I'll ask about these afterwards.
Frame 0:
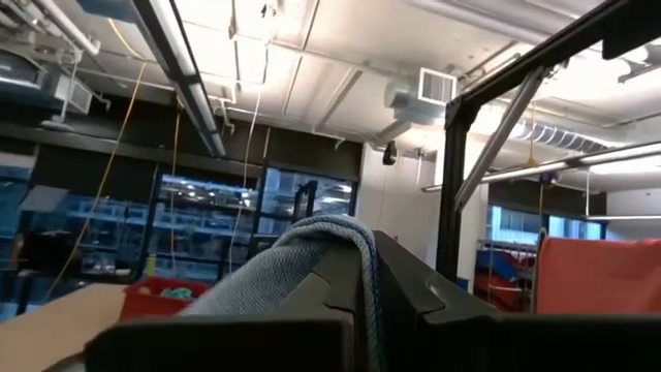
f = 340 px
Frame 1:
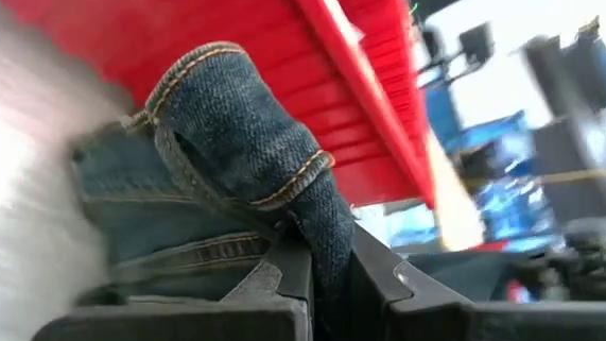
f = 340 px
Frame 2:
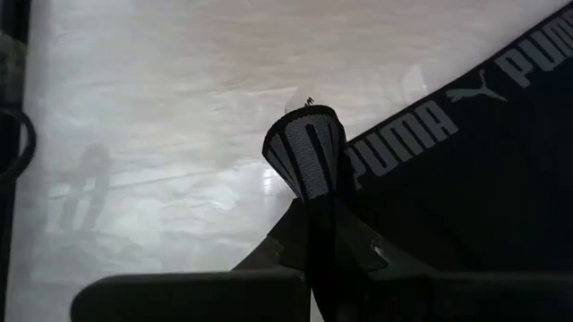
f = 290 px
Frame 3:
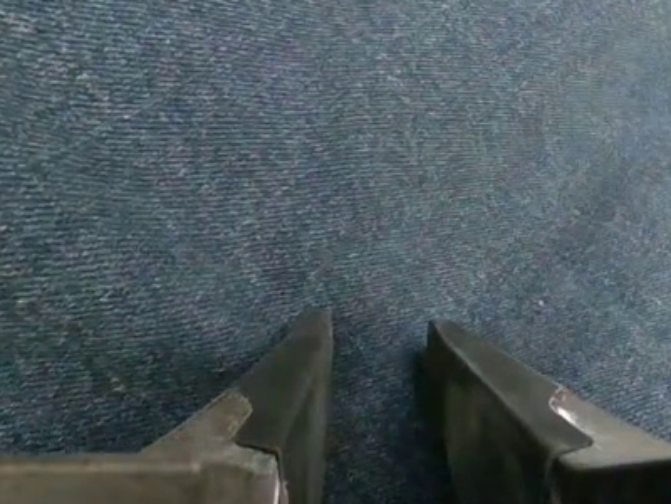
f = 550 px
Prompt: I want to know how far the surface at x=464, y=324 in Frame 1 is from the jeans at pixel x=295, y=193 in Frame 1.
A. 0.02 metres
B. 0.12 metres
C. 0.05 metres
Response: C

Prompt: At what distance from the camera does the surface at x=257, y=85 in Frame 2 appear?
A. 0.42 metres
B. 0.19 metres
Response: B

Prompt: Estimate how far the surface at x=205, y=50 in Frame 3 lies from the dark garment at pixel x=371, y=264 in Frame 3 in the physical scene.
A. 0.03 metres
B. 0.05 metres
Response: B

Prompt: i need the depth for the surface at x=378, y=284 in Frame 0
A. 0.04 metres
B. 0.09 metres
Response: B

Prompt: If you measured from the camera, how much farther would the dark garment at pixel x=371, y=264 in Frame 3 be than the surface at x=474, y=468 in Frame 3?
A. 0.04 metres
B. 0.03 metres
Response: B

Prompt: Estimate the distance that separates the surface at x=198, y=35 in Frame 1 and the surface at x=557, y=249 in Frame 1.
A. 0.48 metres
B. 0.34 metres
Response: A

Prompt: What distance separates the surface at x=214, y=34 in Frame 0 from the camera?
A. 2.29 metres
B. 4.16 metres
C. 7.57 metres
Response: A

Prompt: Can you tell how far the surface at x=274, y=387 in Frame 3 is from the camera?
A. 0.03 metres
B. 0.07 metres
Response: B

